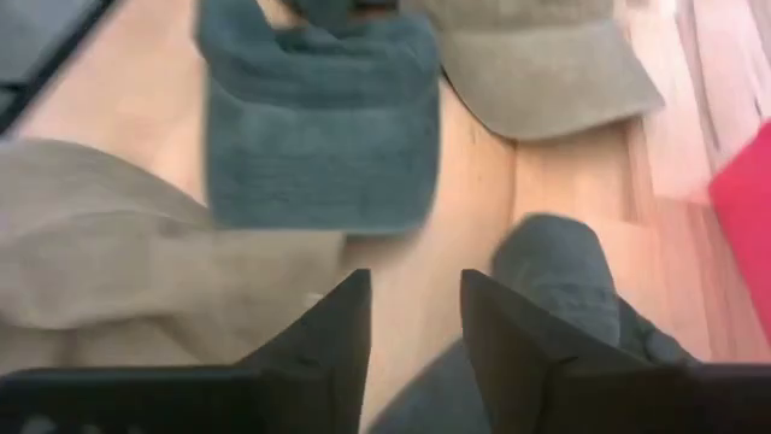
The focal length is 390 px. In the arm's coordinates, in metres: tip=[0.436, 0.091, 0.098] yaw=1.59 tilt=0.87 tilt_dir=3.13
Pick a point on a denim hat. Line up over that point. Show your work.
Denim hat: pixel (322, 116)
Spot straight below the gripper: (396, 356)
Gap right in the image ≈ -0.043 m
Gap up in the image ≈ 0.118 m
Image right, in the arm's axes = (cos(yaw), sin(yaw)) = (cos(1.59), sin(1.59)) = (-0.019, 1.000)
Image up, in the arm's axes = (-sin(yaw), cos(yaw)) = (-1.000, -0.019)
Move = gap right × image right + gap up × image up = -0.043 × (-0.019, 1.000) + 0.118 × (-1.000, -0.019) = (-0.117, -0.045) m
Goal = tip + move = (0.436, 0.091) + (-0.117, -0.045) = (0.319, 0.046) m
Distance to move = √((-0.117)² + (-0.045)²) = 0.125 m
Lined up before the move (within 0.02 m)? 0.125 ≥ 0.02, so no
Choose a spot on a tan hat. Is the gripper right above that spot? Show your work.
Tan hat: pixel (547, 74)
Spot straight below the gripper: (396, 356)
Gap right in the image ≈ 0.100 m
Gap up in the image ≈ 0.171 m
Image right, in the arm's axes = (cos(yaw), sin(yaw)) = (cos(1.59), sin(1.59)) = (-0.019, 1.000)
Image up, in the arm's axes = (-sin(yaw), cos(yaw)) = (-1.000, -0.019)
Move = gap right × image right + gap up × image up = 0.100 × (-0.019, 1.000) + 0.171 × (-1.000, -0.019) = (-0.173, 0.097) m
Goal = tip + move = (0.436, 0.091) + (-0.173, 0.097) = (0.263, 0.188) m
Distance to move = √((-0.173)² + 0.097²) = 0.198 m
Lined up (within 0.02 m)? 0.198 ≥ 0.02, so no
